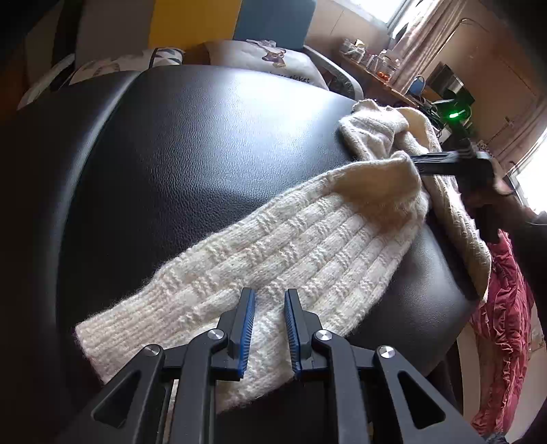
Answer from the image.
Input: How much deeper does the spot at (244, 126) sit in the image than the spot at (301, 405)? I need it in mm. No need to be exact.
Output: 107mm
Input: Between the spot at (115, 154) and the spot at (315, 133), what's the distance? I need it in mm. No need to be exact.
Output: 245mm
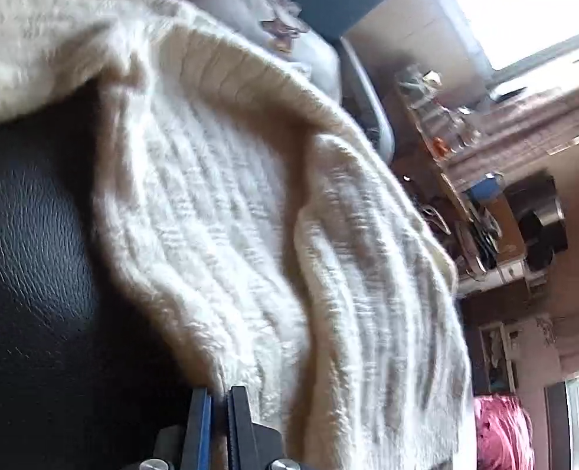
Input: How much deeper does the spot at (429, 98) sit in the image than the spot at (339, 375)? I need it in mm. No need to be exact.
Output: 1087mm
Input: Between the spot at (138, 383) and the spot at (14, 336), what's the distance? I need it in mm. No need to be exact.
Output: 46mm
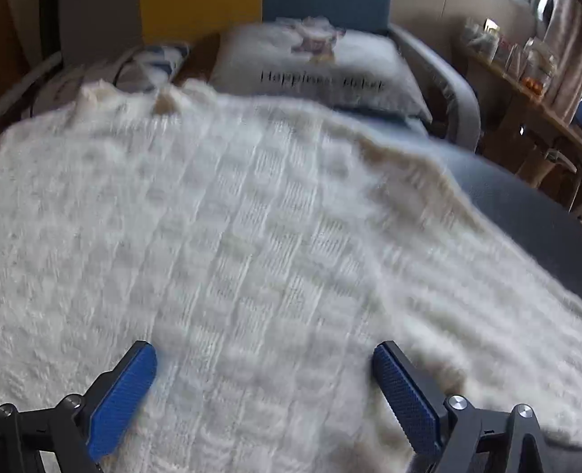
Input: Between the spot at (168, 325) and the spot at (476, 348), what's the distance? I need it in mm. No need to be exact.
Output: 156mm
